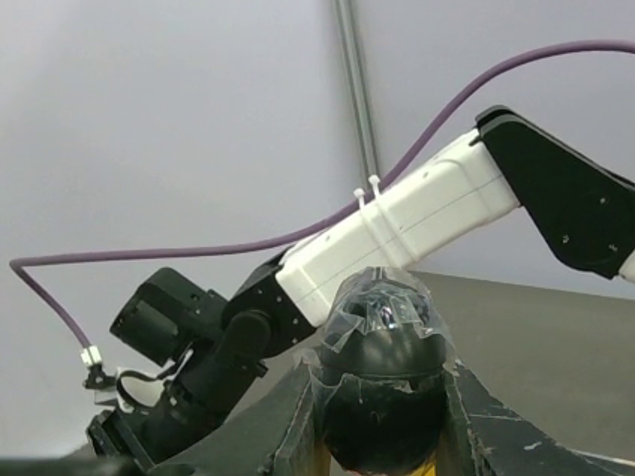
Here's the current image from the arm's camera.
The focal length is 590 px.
- the surface at (x=417, y=370) z-depth: 10 cm
- the surface at (x=184, y=199)-the surface at (x=44, y=21) closer to camera: The surface at (x=44, y=21)
- the surface at (x=466, y=262)-the surface at (x=187, y=246) closer to camera: The surface at (x=187, y=246)
